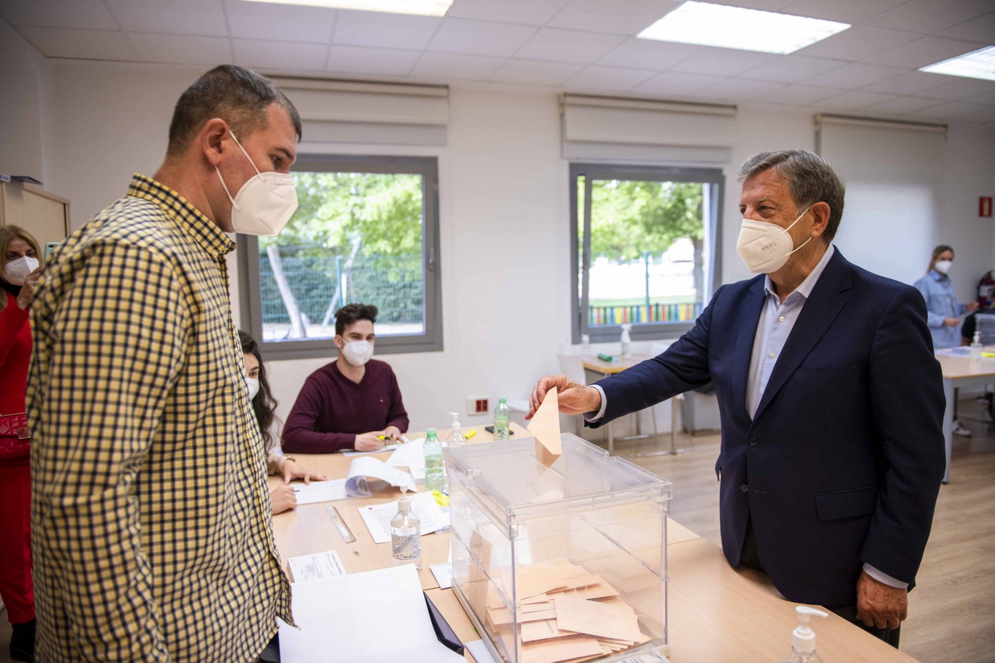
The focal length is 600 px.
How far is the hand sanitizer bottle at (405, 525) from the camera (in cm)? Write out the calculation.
Edges: (402, 490), (407, 564)
True size ≈ 18.4 cm
Size in pixels = √((407 − 402)² + (564 − 490)²) = 74 px
Distance = focal length × true size / size in pixels = 600 × 18.4 / 74 = 149.2 cm
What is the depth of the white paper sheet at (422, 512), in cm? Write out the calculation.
Edges: (370, 533), (448, 513)
True size ≈ 24.3 cm
Size in pixels = √((448 − 370)² + (533 − 513)²) = 81 px
Distance = focal length × true size / size in pixels = 600 × 24.3 / 81 = 180.0 cm
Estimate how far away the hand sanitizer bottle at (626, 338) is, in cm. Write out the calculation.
Edges: (626, 323), (625, 357)
True size ≈ 29.5 cm
Size in pixels = √((626 − 625)² + (357 − 323)²) = 34 px
Distance = focal length × true size / size in pixels = 600 × 29.5 / 34 = 520.6 cm
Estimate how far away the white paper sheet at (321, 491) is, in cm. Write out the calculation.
Edges: (294, 494), (345, 489)
True size ≈ 17.4 cm
Size in pixels = √((345 − 294)² + (494 − 489)²) = 51 px
Distance = focal length × true size / size in pixels = 600 × 17.4 / 51 = 204.7 cm
